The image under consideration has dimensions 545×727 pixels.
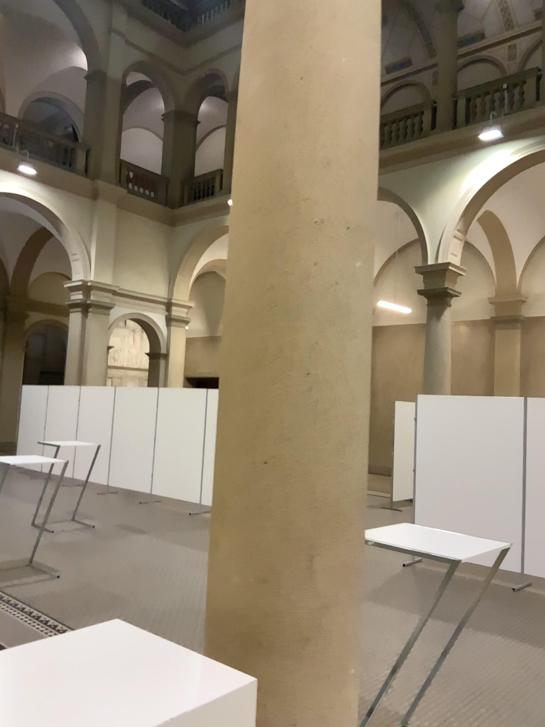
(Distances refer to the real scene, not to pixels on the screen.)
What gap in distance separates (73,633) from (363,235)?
1.51m

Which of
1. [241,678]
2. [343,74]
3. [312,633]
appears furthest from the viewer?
[343,74]

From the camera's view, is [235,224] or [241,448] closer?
[241,448]

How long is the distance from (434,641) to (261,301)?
353 cm

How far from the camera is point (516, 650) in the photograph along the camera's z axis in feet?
14.5

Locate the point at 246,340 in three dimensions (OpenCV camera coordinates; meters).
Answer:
(-0.08, -0.05, 1.95)

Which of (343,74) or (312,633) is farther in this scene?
(343,74)

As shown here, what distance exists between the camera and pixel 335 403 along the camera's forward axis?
6.33 ft

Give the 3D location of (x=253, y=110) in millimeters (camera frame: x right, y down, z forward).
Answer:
(-64, -836, 2076)

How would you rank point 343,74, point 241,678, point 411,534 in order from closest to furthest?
1. point 241,678
2. point 343,74
3. point 411,534

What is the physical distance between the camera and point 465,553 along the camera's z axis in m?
2.81

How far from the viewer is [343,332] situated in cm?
197

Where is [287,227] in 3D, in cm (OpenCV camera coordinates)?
(5, -41, 195)

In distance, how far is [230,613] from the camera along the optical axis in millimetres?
1890

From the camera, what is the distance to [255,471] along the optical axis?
6.24 feet

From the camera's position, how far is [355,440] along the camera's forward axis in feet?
6.53

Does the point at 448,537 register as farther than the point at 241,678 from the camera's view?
Yes

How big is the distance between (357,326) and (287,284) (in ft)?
0.93

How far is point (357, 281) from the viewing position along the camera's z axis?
2025mm

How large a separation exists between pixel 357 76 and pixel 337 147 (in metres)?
0.28

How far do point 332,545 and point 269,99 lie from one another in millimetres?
1464

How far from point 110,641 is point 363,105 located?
186 centimetres

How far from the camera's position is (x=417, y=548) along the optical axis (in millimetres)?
2789
